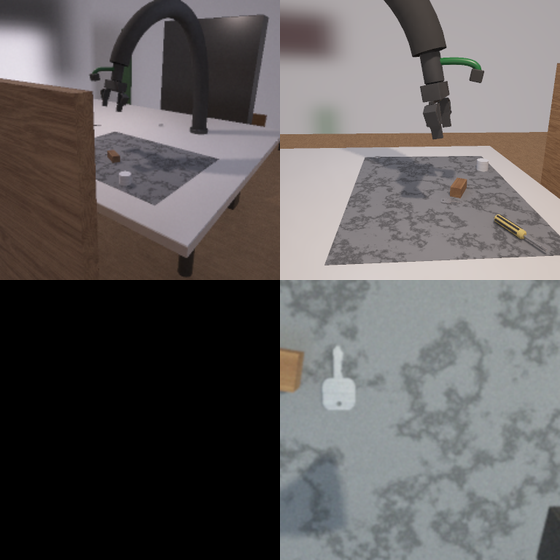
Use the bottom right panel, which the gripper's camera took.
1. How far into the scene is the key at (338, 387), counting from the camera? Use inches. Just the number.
10.3
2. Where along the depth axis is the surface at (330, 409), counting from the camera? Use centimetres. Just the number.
26.4
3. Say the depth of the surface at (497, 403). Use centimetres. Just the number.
28.4
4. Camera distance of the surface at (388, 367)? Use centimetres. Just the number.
26.6
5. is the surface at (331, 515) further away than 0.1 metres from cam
Yes
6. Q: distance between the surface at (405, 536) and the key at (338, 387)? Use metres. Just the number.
0.130
